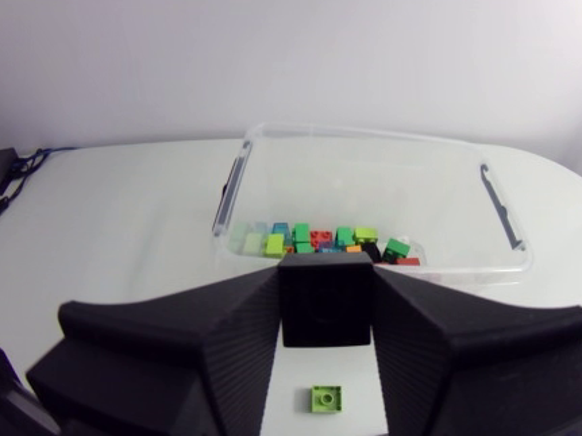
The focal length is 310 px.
- The spot at pixel x=494, y=54 is further than the black brick at x=326, y=303 by how much, in centimeters?
- The spot at pixel x=494, y=54 sits deeper in the scene than the black brick at x=326, y=303, by 36.7 cm.
- The spot at pixel x=158, y=200 is how far from the black brick at x=326, y=303, in centimeters?
- Between the black brick at x=326, y=303 and the spot at pixel x=158, y=200, the distance is 46.4 cm.
- Quick one: depth of the spot at pixel x=270, y=68, in centimeters?
- The spot at pixel x=270, y=68 appears at a camera distance of 50.9 cm.
- please estimate depth for the spot at pixel x=284, y=386
Give it in centimeters.
- The range from the camera to the spot at pixel x=284, y=386 is 31.2 cm.
- How far away from the viewer does the spot at pixel x=255, y=362 sit, in centimeters?
- Looking through the camera, the spot at pixel x=255, y=362 is about 7.3 cm away.
